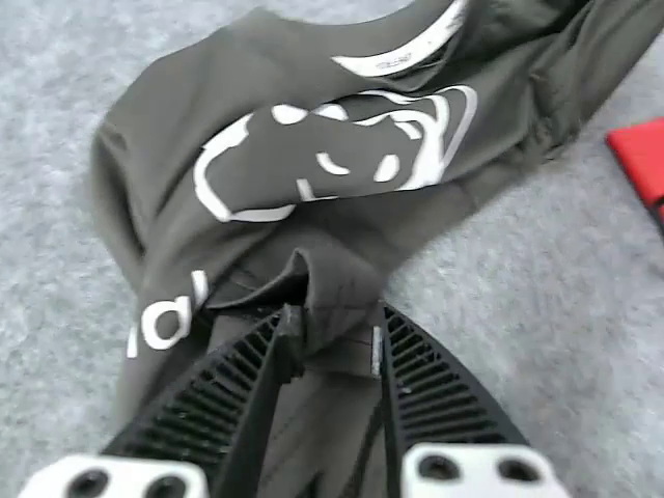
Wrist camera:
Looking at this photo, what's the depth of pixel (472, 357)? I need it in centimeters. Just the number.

19.3

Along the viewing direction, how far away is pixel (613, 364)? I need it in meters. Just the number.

0.203

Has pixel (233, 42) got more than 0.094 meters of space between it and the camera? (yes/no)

Yes.

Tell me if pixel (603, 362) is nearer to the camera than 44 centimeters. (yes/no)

Yes.

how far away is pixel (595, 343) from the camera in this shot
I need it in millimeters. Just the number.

206

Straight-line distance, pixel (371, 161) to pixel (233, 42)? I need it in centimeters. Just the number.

7.6

